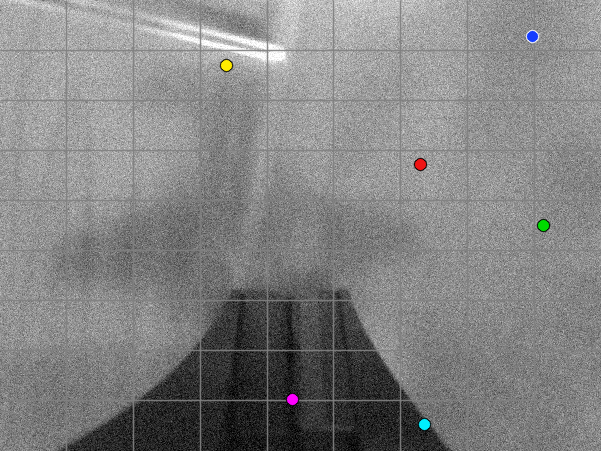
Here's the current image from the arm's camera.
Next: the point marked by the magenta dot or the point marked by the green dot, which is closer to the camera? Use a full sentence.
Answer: Comparing the point marked by the magenta dot and the point marked by the green dot, the smaller distance from the camera belongs to the point marked by the magenta dot.
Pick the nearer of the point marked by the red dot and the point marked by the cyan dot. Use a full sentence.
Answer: In the comparison between the point marked by the red dot and the point marked by the cyan dot, the closer to the camera is the point marked by the cyan dot.
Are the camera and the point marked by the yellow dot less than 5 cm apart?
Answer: no
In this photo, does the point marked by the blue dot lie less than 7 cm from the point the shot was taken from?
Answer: no
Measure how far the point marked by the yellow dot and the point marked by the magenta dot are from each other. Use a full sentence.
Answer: A straight line from the point marked by the yellow dot to the point marked by the magenta dot would be 7.5 cm long.
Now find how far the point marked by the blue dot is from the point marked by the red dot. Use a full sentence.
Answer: In the real scene, the point marked by the red dot and the point marked by the blue dot are separated by 4.1 cm, point to point.
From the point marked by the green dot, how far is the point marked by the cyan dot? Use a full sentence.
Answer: A string stretched from the point marked by the green dot to the point marked by the cyan dot would measure 8.3 cm.
